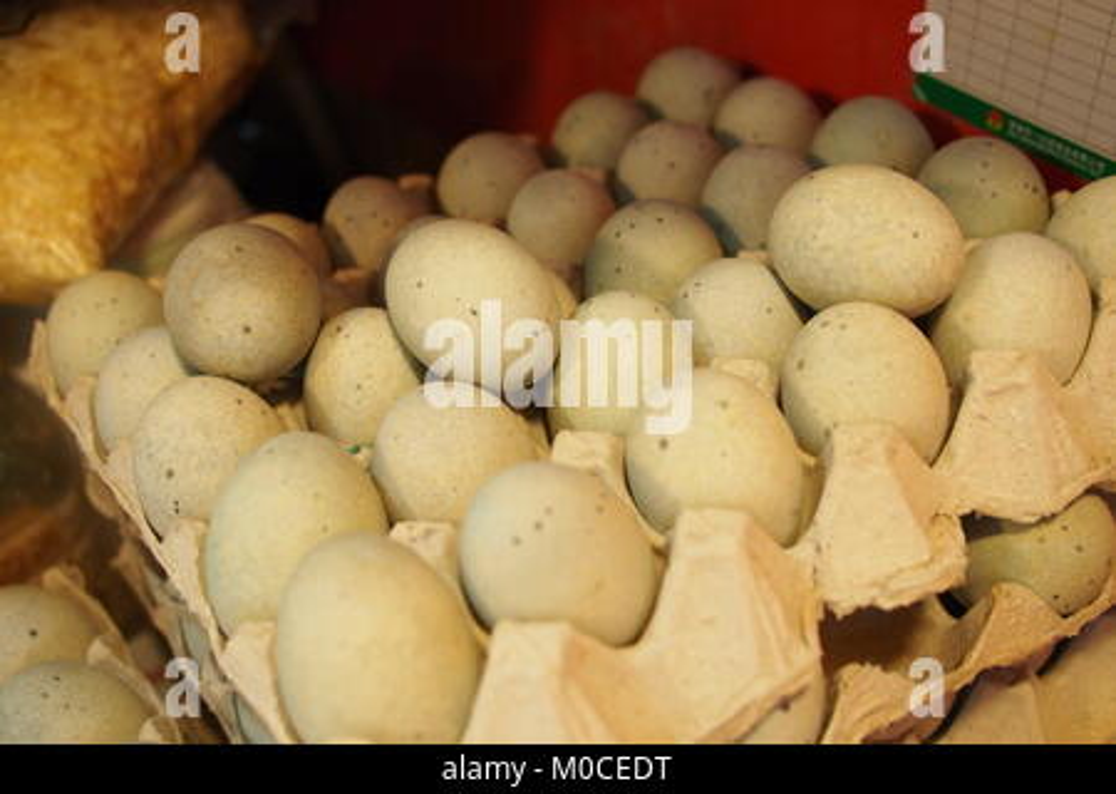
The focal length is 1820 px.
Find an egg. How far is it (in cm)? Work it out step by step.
Location: (373, 646)
Edge pixels: (308, 557), (445, 743)
Span in the image = √((445 − 308)² + (743 − 557)²) = 231 px
Actual span ≈ 5.1 cm
Depth = focal length × actual span / span in the image = 1820 × 5.1 / 231 = 40.2 cm
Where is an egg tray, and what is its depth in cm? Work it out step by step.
Location: (112, 653)
Edge pixels: (55, 566), (174, 743)
Span in the image = √((174 − 55)² + (743 − 566)²) = 213 px
Actual span ≈ 5.9 cm
Depth = focal length × actual span / span in the image = 1820 × 5.9 / 213 = 50.4 cm
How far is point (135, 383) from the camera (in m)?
0.51
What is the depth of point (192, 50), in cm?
61.9
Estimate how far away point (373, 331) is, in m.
0.50
